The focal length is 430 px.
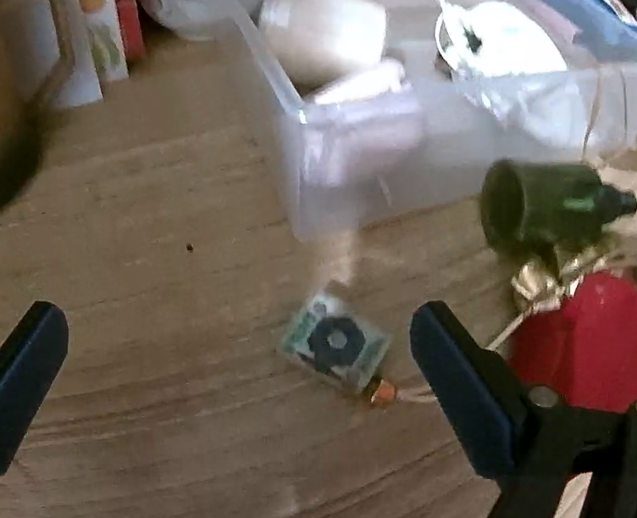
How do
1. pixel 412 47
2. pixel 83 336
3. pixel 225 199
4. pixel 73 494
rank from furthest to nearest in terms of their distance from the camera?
pixel 412 47
pixel 225 199
pixel 83 336
pixel 73 494

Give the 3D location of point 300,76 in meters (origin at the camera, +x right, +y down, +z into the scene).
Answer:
(-0.008, -0.096, 0.213)

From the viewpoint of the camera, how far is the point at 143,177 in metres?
0.193

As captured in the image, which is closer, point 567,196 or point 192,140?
point 567,196

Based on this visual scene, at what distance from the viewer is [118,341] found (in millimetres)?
147

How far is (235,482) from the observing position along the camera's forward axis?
0.126m

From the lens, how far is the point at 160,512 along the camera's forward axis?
4.58 inches

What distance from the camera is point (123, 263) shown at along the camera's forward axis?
0.166 meters

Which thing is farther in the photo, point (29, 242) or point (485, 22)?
point (485, 22)

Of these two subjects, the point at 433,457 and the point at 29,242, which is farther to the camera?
the point at 29,242

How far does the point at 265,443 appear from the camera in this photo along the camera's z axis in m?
0.135

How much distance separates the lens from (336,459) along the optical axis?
13.5cm

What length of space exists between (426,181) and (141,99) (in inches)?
6.73

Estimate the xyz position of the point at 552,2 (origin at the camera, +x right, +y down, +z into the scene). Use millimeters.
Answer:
(189, -178, 245)

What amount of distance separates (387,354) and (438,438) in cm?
3.8

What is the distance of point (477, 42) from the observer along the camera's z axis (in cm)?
21.4

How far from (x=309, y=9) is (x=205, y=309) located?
0.153m

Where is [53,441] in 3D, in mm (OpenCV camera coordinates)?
(-89, 70, 121)

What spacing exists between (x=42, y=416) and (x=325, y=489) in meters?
0.102

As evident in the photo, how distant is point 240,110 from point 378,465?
0.192 metres

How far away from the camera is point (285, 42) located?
192 mm

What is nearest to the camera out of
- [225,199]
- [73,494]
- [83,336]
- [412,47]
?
[73,494]

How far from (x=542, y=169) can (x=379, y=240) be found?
0.081 meters
